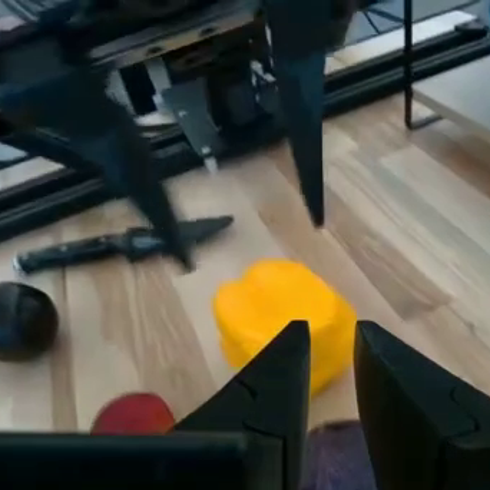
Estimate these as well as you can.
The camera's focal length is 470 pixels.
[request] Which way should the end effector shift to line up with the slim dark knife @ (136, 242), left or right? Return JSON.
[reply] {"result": "left"}
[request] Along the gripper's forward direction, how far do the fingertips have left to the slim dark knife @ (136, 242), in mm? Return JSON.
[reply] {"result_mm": 284}
